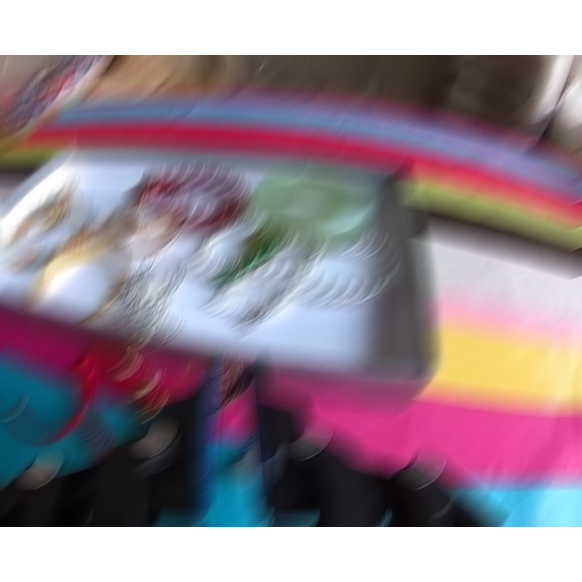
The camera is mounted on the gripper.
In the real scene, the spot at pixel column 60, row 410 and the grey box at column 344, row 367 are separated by 5.2 inches, point to point.
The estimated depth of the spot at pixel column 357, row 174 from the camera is 10.1 inches.
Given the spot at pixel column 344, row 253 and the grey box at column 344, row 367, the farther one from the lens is the spot at pixel column 344, row 253.
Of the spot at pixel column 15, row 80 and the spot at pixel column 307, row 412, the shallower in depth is the spot at pixel column 307, row 412.
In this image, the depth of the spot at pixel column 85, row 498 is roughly 2.4 inches.
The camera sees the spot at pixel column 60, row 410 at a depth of 5.6 inches.
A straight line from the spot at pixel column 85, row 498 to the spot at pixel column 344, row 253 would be 7.5 inches long.
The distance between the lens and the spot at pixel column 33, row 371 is 6.0 inches.
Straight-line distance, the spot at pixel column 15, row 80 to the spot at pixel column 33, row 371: 62.7 inches.
